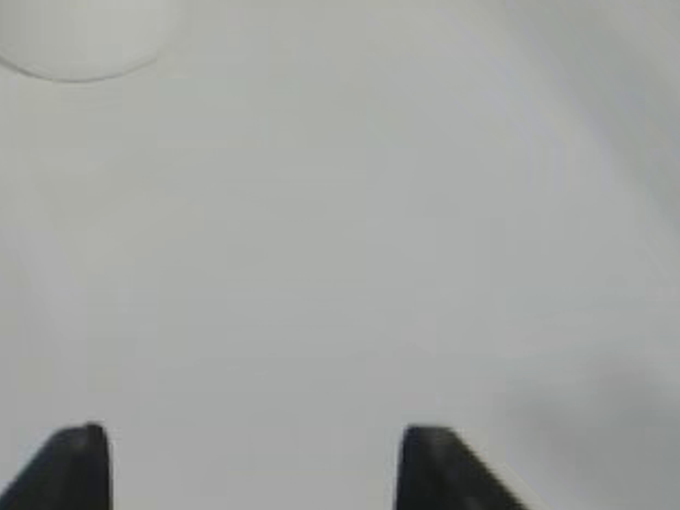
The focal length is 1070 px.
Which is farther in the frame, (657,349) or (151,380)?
(657,349)

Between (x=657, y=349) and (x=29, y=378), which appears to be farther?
(x=657, y=349)

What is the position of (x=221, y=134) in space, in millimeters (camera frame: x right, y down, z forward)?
(-44, -45, 392)

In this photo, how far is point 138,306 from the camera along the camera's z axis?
341mm

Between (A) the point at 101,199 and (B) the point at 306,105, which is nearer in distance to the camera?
(A) the point at 101,199

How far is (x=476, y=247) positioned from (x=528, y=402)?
61 millimetres

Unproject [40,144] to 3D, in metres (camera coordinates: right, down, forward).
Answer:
(-0.108, -0.040, 0.377)

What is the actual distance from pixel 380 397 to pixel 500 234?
0.082 m

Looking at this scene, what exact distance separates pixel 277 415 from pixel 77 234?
0.307 feet

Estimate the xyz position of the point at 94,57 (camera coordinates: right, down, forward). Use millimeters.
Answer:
(-91, -74, 392)

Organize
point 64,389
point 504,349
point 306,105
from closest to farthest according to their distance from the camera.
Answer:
1. point 64,389
2. point 504,349
3. point 306,105

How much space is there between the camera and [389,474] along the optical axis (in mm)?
319

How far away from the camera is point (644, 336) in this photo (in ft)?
1.193

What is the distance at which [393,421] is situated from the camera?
33.0 cm

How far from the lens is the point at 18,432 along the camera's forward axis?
0.308 metres

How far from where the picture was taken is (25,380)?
1.046 ft

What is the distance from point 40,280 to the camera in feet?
1.121

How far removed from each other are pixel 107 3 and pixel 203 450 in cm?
16.6

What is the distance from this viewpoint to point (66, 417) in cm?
31.4

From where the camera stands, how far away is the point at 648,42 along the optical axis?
1.503 feet

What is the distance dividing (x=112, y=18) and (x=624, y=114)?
0.656ft

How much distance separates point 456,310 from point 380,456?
0.061m

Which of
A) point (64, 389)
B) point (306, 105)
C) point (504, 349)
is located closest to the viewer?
point (64, 389)
